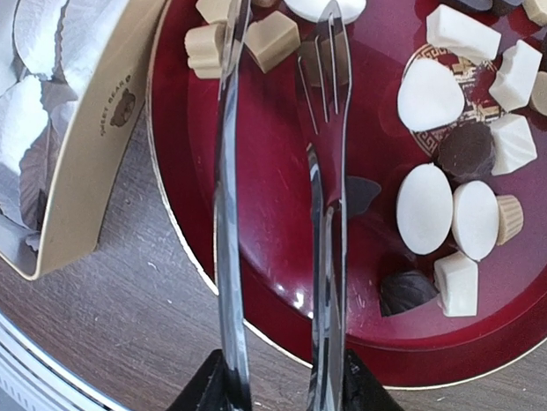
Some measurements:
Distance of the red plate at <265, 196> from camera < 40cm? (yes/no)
Yes
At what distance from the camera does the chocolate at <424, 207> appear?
Approximately 12.0cm
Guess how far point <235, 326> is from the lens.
Approximately 7.3cm
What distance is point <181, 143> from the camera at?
Approximately 13.3cm
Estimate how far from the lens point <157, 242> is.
Approximately 15.5cm
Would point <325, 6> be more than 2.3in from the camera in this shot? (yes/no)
Yes
